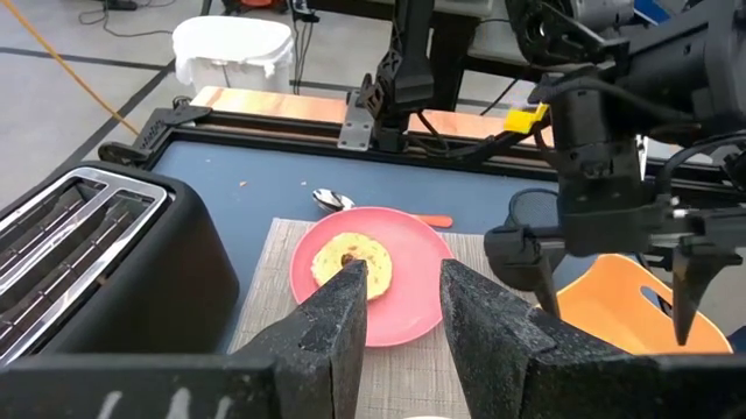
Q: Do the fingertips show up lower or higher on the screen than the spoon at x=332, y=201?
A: Lower.
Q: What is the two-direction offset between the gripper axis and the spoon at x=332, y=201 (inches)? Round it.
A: 3 in to the left, 4 in down.
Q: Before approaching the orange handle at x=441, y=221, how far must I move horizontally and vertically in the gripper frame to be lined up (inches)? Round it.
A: 3 in to the right, 6 in down.
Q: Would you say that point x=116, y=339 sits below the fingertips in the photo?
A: Yes.
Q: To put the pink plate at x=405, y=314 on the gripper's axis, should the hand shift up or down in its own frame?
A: Down.
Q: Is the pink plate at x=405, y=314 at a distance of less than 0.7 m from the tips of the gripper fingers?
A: Yes.
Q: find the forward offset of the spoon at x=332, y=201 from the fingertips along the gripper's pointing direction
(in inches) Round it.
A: 16 in.
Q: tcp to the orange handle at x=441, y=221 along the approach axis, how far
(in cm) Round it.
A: 42 cm.
